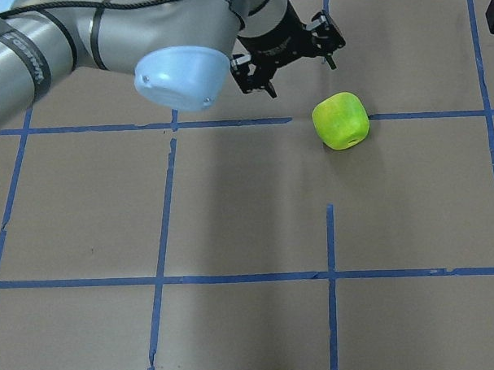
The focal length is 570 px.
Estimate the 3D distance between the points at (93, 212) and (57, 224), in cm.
5.4
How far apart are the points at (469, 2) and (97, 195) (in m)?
0.673
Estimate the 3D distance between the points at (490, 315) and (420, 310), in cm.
9.2
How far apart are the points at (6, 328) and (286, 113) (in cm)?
49.4
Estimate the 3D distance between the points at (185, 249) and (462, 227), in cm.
39.3
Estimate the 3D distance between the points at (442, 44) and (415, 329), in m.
0.446
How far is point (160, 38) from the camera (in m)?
0.495
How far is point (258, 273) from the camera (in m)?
0.791
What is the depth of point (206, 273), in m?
0.797
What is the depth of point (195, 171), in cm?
86.5
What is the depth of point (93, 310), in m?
0.782
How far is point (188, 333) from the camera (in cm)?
76.7
